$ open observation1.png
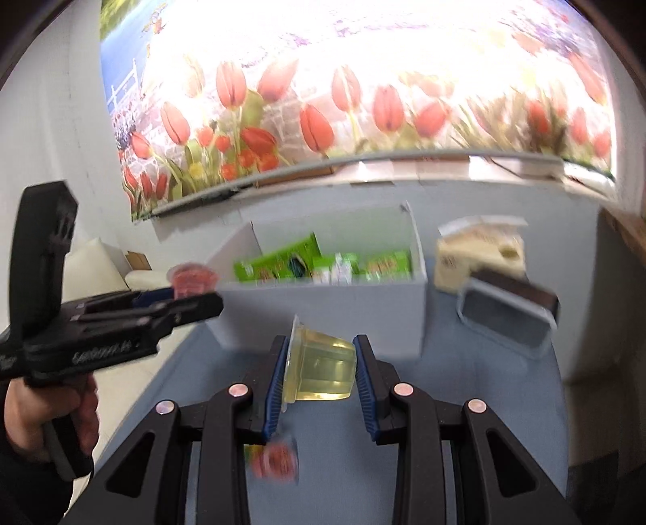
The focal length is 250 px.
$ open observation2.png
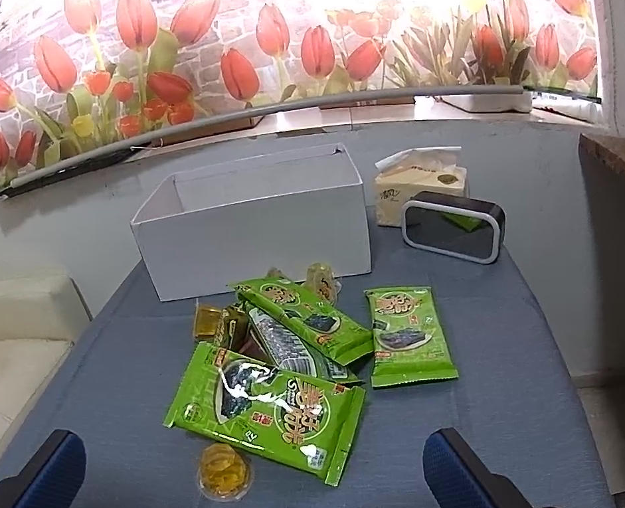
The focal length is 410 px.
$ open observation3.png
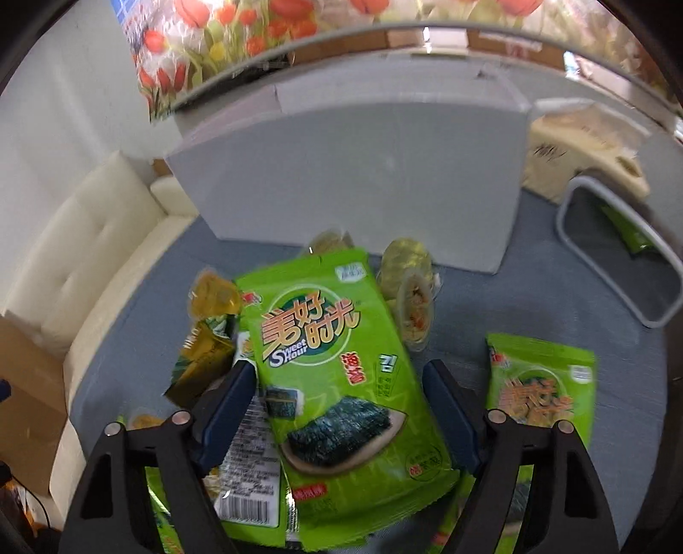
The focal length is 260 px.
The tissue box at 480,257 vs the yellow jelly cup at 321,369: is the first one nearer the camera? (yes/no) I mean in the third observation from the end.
no
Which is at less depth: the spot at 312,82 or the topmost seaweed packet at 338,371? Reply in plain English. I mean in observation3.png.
The closer one is the topmost seaweed packet at 338,371.
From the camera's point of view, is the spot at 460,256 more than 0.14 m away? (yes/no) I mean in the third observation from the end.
yes
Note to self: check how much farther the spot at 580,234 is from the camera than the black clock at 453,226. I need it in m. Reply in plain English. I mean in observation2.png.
0.256 m.
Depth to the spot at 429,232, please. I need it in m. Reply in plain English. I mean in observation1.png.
Estimated at 0.479 m.
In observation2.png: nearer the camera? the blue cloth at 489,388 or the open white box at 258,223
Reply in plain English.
I'd say the blue cloth.
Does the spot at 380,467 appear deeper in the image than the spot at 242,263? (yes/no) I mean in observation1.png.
no
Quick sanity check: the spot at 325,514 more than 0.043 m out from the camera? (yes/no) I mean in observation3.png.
yes
